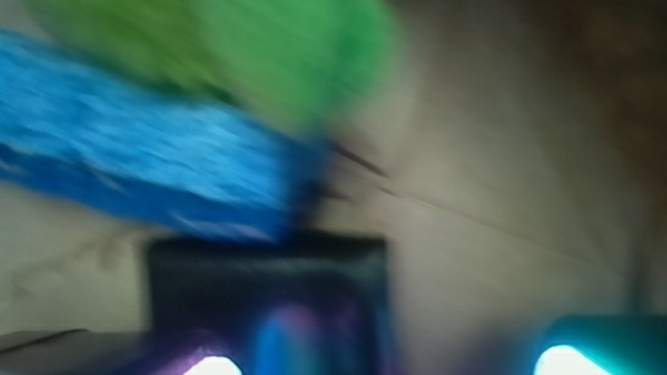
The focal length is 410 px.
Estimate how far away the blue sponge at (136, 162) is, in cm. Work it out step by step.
True span ≈ 1.8 cm
Opposite edges: (118, 216), (160, 97)
Span in the image = √((160 − 118)² + (216 − 97)²) = 126 px
Distance = focal length × true span ÷ span in the image = 410 × 1.8 ÷ 126 = 5.9 cm
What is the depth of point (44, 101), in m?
0.052
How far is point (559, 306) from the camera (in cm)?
9.4
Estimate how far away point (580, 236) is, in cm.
9.7
